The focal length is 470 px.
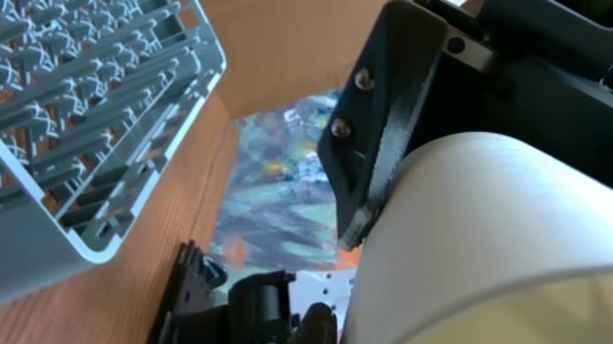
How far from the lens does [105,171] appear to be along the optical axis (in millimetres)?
497

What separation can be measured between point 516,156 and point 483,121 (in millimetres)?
70

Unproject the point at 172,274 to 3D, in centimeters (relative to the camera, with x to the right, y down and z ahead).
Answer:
(-16.9, 13.0, 61.1)

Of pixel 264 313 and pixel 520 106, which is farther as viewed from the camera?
pixel 264 313

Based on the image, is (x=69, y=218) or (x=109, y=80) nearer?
(x=69, y=218)

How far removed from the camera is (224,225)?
1178 millimetres

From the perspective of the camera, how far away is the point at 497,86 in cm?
15.7

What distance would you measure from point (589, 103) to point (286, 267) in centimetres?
110.5

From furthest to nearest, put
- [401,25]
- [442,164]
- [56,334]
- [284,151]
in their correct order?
1. [284,151]
2. [56,334]
3. [401,25]
4. [442,164]

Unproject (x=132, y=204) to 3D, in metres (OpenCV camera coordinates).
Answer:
(-0.146, 0.027, 0.407)

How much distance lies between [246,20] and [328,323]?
2.714 feet

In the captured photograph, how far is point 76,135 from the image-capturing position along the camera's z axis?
47.1cm

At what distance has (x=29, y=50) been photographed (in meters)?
0.452

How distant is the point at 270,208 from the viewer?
1.137 m

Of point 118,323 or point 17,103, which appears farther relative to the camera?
point 118,323

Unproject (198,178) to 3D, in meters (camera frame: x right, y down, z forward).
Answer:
(-0.172, 0.010, 0.767)

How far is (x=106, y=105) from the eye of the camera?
1.690 feet

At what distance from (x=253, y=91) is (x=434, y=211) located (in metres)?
0.863

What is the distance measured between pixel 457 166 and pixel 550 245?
41 mm

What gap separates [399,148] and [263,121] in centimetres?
88.3

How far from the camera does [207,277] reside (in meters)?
0.648

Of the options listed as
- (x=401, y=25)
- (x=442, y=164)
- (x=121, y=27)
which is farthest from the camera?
(x=121, y=27)

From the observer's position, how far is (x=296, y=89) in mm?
920
